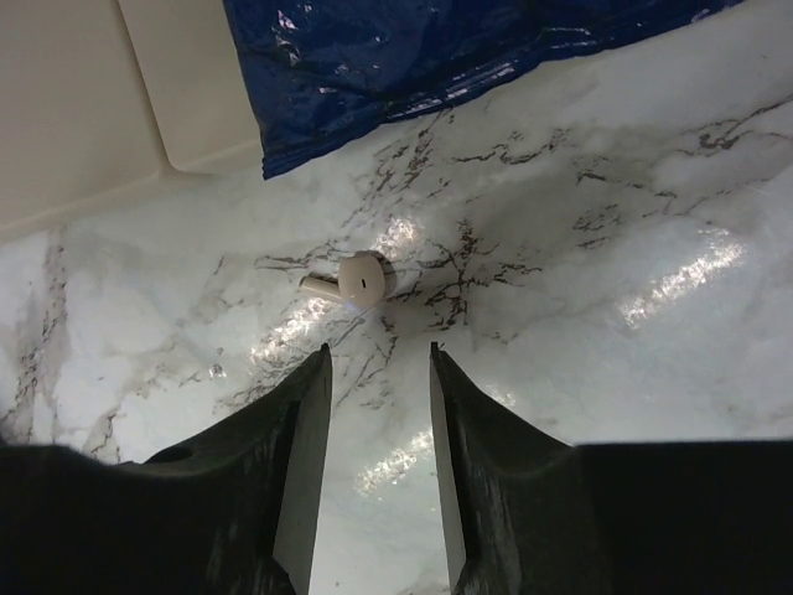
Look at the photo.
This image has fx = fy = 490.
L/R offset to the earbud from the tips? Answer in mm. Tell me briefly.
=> 7 mm to the left, approximately.
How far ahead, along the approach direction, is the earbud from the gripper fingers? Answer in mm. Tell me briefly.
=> Roughly 22 mm.
